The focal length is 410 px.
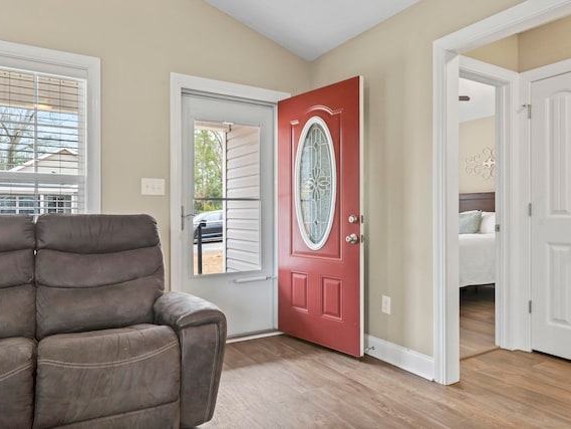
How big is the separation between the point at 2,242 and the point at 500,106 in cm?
348

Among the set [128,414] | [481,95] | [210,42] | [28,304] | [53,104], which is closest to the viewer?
[128,414]

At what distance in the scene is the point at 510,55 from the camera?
10.5 ft

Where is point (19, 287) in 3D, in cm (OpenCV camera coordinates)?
(-137, 38, 211)

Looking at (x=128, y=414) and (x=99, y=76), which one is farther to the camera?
(x=99, y=76)

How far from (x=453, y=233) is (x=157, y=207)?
2019 millimetres

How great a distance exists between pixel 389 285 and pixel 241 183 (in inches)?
56.7

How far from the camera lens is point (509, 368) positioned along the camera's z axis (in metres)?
2.80

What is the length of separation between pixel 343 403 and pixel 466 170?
5113 mm

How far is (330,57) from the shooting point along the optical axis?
346 centimetres

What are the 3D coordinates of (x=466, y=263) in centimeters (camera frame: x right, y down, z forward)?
(196, 53, 449)

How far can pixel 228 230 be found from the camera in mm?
3381

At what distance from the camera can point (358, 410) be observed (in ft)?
7.07

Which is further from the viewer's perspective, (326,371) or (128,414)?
(326,371)

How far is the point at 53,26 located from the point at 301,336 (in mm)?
2788

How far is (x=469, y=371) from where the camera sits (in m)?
2.73

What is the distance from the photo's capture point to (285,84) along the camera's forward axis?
3.57 meters

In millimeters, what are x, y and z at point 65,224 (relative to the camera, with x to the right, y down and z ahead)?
(-1236, 56, 2300)

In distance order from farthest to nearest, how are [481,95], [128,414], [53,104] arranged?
[481,95] → [53,104] → [128,414]

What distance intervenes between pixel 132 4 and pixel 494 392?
343 cm

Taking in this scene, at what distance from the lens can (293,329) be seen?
336 centimetres

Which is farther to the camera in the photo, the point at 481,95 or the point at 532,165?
the point at 481,95

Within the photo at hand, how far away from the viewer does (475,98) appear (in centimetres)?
540
